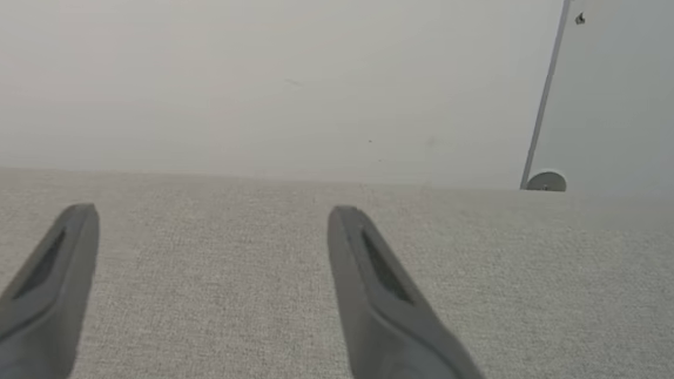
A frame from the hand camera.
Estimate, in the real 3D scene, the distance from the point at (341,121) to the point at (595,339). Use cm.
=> Best guess: 35.9 cm.
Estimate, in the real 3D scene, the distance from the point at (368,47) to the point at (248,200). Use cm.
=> Best guess: 25.2 cm.
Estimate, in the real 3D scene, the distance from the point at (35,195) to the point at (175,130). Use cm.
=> Best guess: 23.6 cm.
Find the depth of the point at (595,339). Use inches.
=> Its depth is about 12.9 in.
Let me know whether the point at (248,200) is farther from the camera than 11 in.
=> yep
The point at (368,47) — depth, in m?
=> The point at (368,47) sits about 0.596 m away.
